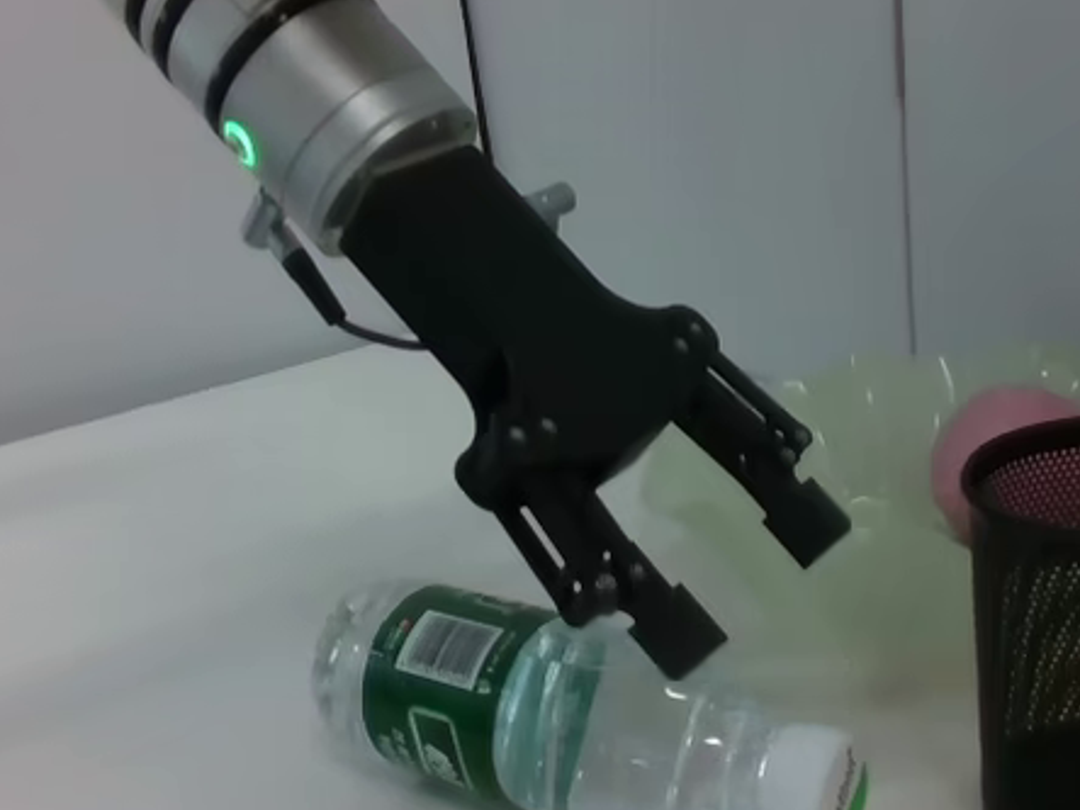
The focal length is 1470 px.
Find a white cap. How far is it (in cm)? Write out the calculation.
Location: (813, 786)
Edges: (761, 770), (865, 805)
Apparent span = √((865 − 761)² + (805 − 770)²) = 110 px
True span ≈ 3.0 cm
Depth = focal length × true span ÷ apparent span = 1470 × 3.0 ÷ 110 = 40.1 cm
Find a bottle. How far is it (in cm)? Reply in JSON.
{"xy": [543, 716], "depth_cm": 41.8}
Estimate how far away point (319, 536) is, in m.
0.689
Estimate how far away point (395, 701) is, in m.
0.449
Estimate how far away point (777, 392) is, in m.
0.634
